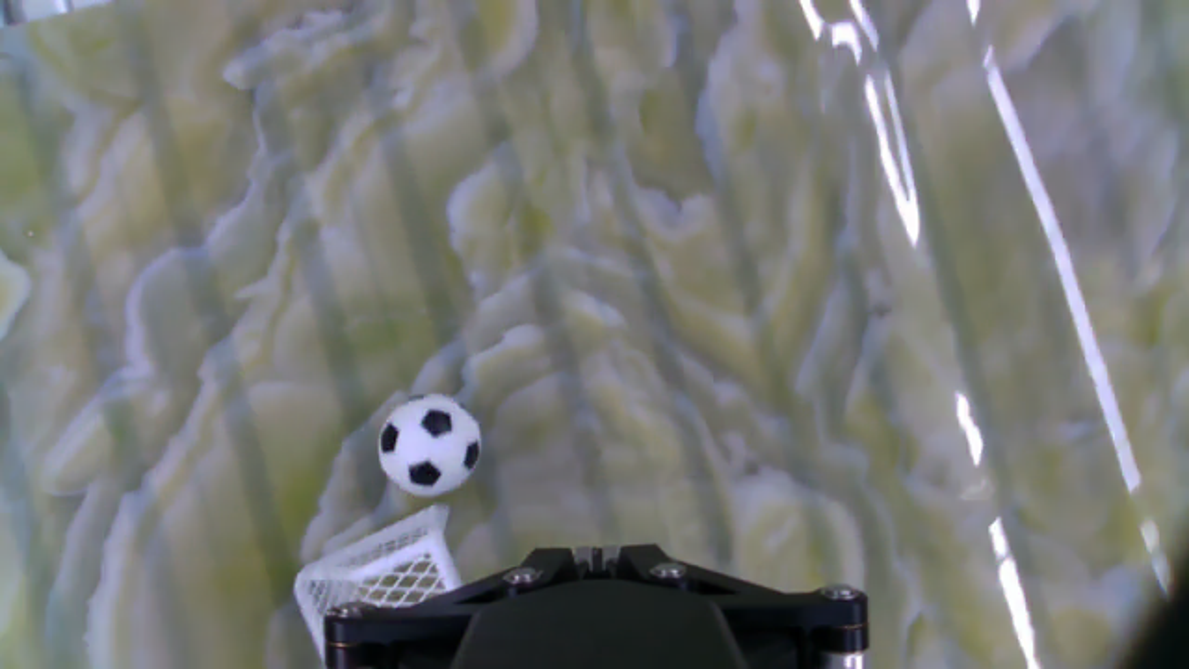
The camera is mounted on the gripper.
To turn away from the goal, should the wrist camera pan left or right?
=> right
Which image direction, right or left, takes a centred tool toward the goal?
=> left
